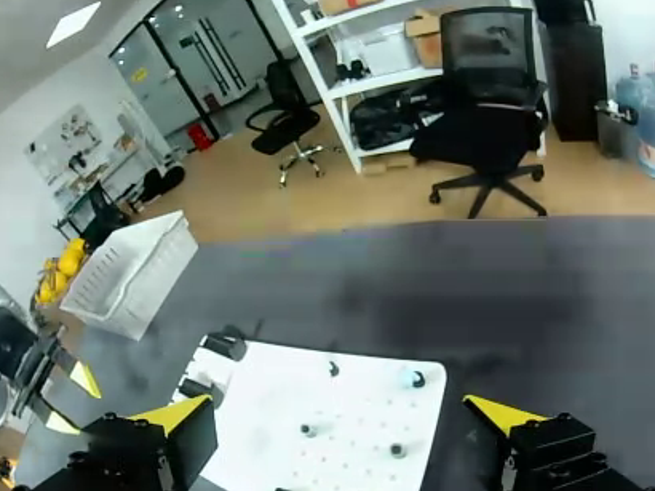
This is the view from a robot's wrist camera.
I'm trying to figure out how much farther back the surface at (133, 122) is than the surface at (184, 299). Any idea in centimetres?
Roughly 358.0 cm
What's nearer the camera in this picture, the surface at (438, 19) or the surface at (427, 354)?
The surface at (427, 354)
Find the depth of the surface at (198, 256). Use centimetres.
Roughly 59.1 cm
